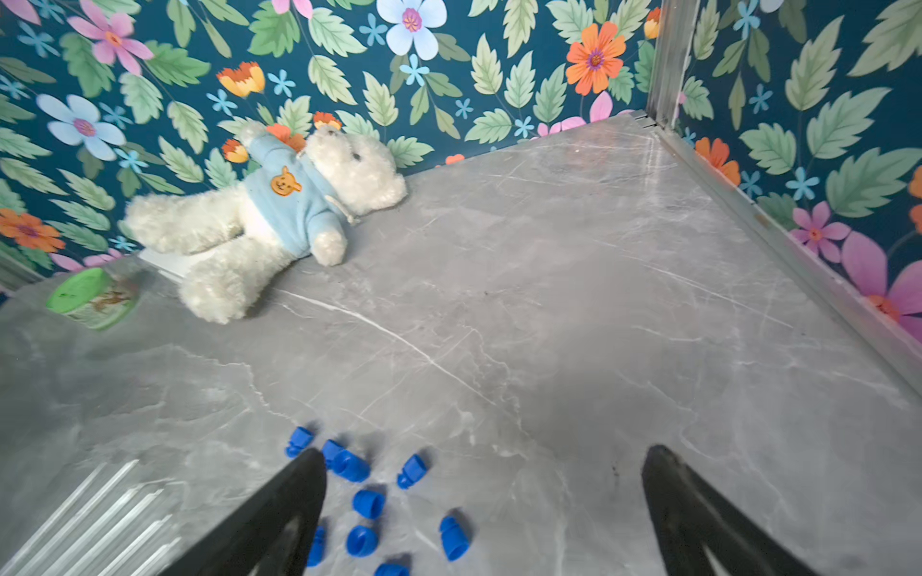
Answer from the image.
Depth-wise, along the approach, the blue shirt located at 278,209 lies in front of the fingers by thirty-three centimetres.
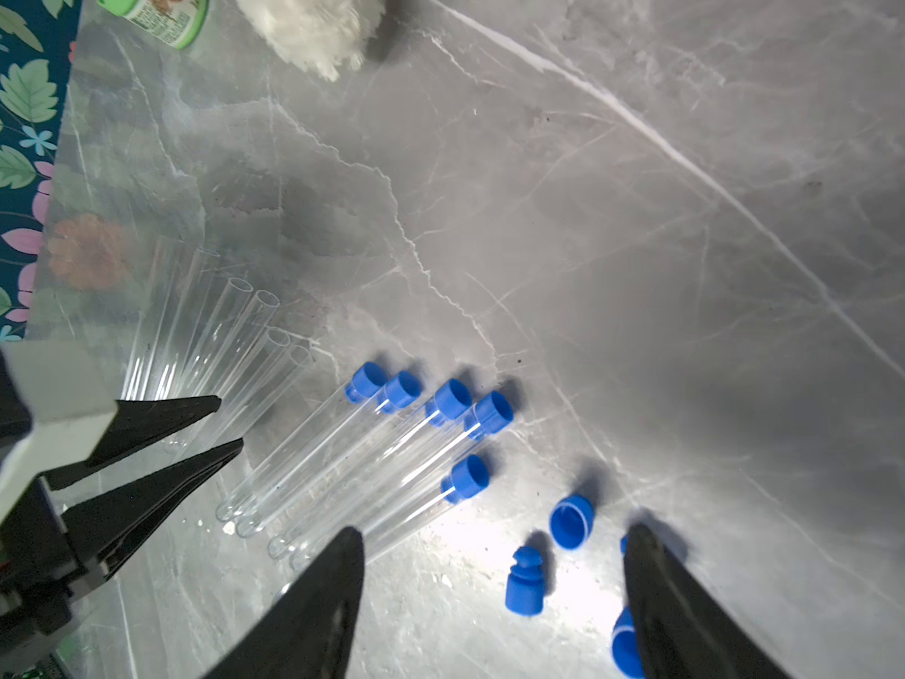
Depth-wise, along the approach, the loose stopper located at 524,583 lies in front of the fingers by three centimetres.
